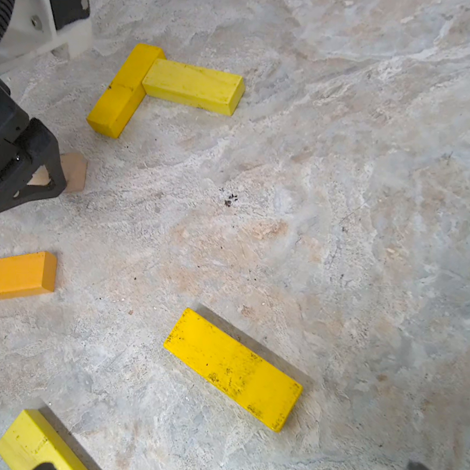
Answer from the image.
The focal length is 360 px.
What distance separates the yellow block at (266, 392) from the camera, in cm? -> 22.1
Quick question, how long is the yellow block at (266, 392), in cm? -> 9.0
